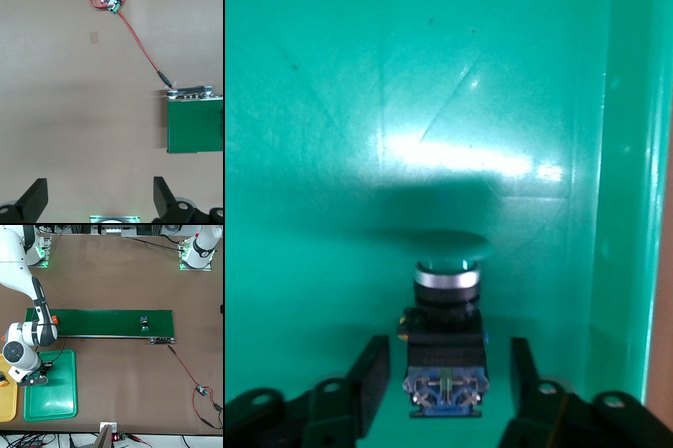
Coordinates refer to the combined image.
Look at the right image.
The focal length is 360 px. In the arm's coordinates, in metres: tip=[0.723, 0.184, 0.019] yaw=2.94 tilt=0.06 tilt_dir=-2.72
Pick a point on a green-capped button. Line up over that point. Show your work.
Green-capped button: at (446, 331)
Where the gripper would land: (451, 356)
Gap right in the image ≈ -0.002 m
Gap up in the image ≈ 0.015 m
Image right, in the arm's axes = (cos(yaw), sin(yaw)) = (cos(2.94), sin(2.94)) = (-0.980, 0.200)
Image up, in the arm's axes = (-sin(yaw), cos(yaw)) = (-0.200, -0.980)
Move = gap right * image right + gap up * image up = -0.002 * (-0.980, 0.200) + 0.015 * (-0.200, -0.980) = (-0.001, -0.015) m
Target = tip + move = (0.723, 0.184) + (-0.001, -0.015) = (0.722, 0.169) m
Distance to move = sqrt((-0.001)^2 + (-0.015)^2) = 0.015 m
Already lined up (within 0.02 m)? 0.015 < 0.02, so yes
